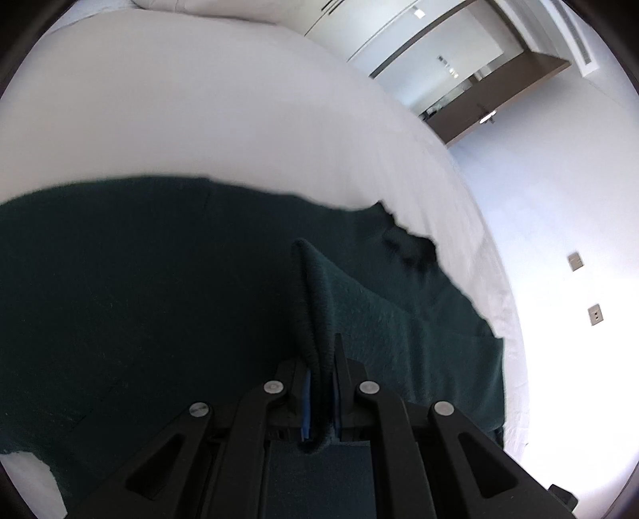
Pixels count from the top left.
Question: Give the depth of the spot at column 346, row 106 relative to the camera. In centimetres, please.
Answer: 40.0 centimetres

Question: Depth to the spot at column 488, row 165, please. In centimetres, please.
Answer: 131.5 centimetres

Question: How far away does the spot at column 349, row 367 sit from the point where this was shot? In centimetres, please.
Answer: 9.2 centimetres

Question: What's the camera's distance to the spot at column 251, row 335? In centimetres, please.
Answer: 12.6 centimetres

Question: I'd like to know which is nearer the camera: the spot at column 351, row 270 or the spot at column 519, row 172.
Answer: the spot at column 351, row 270

Question: How far off is the spot at column 488, row 165 from the spot at column 157, row 409? In centimetres, please.
Answer: 196.2 centimetres

Question: For this image, determine the depth of the spot at column 157, row 409. In centimetres, please.
Answer: 8.1 centimetres

